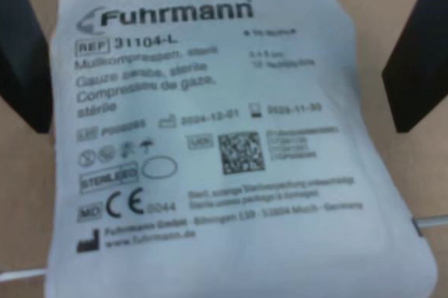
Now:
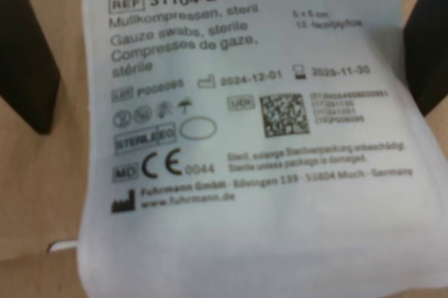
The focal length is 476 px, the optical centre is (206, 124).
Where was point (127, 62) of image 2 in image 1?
[92, 103]
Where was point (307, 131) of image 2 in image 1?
[263, 168]
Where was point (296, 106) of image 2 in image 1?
[252, 144]
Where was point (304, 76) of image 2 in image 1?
[260, 115]
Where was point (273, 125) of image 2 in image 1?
[230, 163]
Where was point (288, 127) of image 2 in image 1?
[245, 165]
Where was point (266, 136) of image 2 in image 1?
[225, 173]
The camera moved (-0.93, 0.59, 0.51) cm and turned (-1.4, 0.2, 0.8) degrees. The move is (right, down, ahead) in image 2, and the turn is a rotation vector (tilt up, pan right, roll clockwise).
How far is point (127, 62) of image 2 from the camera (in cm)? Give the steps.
In image 1: (92, 103)
Lens distortion: small
With the camera's turn undone = (92, 103) rotated by (1.4, -0.2, -0.8) degrees = (90, 93)
Disparity in x = 90 − 127 = -37 px
Pixels from centre = 90 − 206 = -116 px
Depth = (focal length × move right − pixels from centre × move ahead) / disparity = (476 × (-0.93) − (-116) × 0.51) / (-37) = (-442.68 − (-59.16)) / (-37) = -383.52 / (-37) = 10.4 cm
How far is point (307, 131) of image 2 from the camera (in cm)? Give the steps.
In image 1: (263, 168)
Lens distortion: small
With the camera's turn undone = (263, 168) rotated by (1.4, -0.2, -0.8) degrees = (262, 155)
Disparity in x = 262 − 307 = -45 px
Pixels from centre = 262 − 206 = 56 px
Depth = (focal length × move right − pixels from centre × move ahead) / disparity = (476 × (-0.93) − 56 × 0.51) / (-45) = (-442.68 − 28.56) / (-45) = -471.24 / (-45) = 10.5 cm
